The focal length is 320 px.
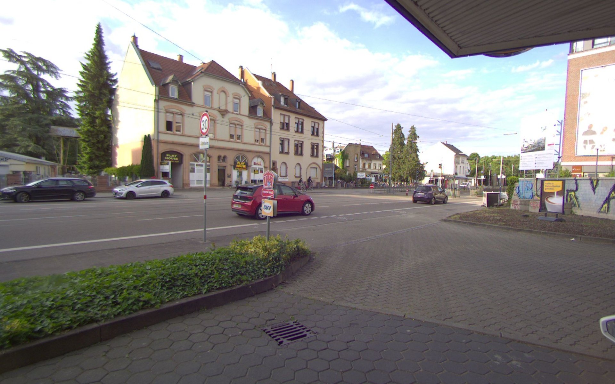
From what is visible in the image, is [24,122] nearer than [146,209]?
No

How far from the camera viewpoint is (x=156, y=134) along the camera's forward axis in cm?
3262

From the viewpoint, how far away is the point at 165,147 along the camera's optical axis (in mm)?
33442

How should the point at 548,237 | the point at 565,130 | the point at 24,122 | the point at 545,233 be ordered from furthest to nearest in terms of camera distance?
the point at 24,122
the point at 565,130
the point at 545,233
the point at 548,237

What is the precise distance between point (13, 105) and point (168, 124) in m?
42.1

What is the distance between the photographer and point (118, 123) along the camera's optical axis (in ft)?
126

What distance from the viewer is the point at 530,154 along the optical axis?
18108mm

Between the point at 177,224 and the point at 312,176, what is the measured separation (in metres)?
41.5

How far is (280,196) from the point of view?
14.5 metres

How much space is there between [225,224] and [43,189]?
15.8m

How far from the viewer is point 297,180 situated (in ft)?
136

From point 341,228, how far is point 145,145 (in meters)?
27.6

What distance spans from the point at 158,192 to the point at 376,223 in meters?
19.9

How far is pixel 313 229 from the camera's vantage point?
1090 centimetres

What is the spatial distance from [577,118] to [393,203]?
24.4 m

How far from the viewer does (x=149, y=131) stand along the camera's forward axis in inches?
1293

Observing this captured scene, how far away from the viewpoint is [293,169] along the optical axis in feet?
160

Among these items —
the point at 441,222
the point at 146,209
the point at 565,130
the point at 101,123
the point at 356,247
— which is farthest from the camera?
the point at 101,123

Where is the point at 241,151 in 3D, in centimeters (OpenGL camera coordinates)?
(-894, 539, -4096)

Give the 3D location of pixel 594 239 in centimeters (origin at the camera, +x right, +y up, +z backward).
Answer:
(747, -115, -829)

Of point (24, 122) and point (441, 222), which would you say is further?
point (24, 122)

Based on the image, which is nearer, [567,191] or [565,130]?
[567,191]

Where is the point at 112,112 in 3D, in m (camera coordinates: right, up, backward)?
(-24.74, 9.91, -39.53)
